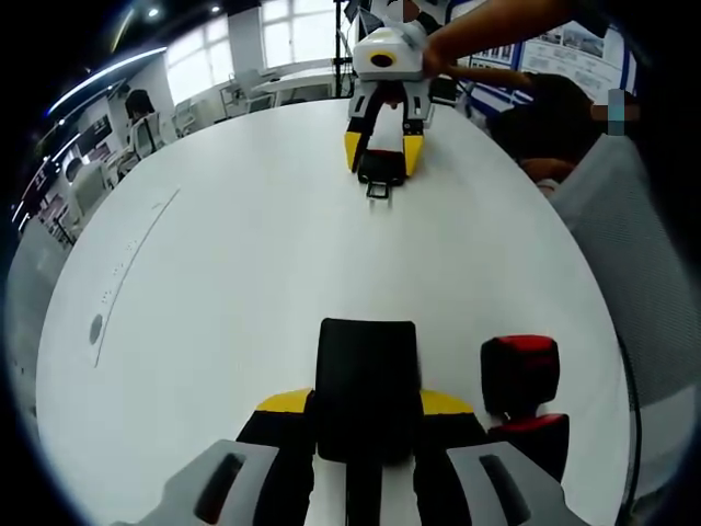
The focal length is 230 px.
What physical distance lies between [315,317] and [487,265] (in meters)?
0.144

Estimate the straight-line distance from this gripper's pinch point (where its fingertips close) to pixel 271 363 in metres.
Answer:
0.065

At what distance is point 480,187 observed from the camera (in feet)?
0.787

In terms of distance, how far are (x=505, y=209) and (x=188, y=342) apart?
1.097 feet

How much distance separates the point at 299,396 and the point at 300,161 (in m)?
0.286

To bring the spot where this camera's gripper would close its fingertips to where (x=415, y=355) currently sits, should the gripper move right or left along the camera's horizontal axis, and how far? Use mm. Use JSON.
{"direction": "right", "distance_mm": 22}

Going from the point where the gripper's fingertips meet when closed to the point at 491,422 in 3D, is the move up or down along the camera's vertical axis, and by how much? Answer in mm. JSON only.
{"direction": "down", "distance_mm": 30}

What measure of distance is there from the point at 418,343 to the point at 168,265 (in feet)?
0.829

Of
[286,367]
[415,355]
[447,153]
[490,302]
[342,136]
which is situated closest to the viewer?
[415,355]

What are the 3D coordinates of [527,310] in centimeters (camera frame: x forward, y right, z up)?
(15.1, 13.3, -2.3)

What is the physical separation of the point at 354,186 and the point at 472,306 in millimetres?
170

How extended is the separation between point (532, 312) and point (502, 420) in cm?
9.0

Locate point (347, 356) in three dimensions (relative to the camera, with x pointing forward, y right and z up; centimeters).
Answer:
(10.4, -0.6, -3.5)

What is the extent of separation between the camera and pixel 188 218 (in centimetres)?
22.4

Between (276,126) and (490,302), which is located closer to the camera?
(490,302)

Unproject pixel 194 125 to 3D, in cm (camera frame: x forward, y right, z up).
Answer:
(251.0, -287.7, 268.9)

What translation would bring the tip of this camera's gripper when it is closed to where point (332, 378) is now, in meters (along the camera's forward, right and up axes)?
(-0.017, -0.017, 0.015)

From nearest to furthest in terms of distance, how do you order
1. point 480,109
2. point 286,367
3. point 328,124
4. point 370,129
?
point 286,367 → point 370,129 → point 328,124 → point 480,109

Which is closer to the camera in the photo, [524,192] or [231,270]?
[231,270]

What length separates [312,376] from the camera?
0.431 ft

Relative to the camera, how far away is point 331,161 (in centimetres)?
27.1

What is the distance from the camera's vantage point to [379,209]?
0.213m

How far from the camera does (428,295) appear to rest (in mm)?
161

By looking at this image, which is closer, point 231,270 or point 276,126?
point 231,270

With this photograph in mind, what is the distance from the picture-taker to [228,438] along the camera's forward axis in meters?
0.105

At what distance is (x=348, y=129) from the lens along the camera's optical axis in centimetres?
22.5

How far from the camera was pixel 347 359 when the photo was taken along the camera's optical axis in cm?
10.3
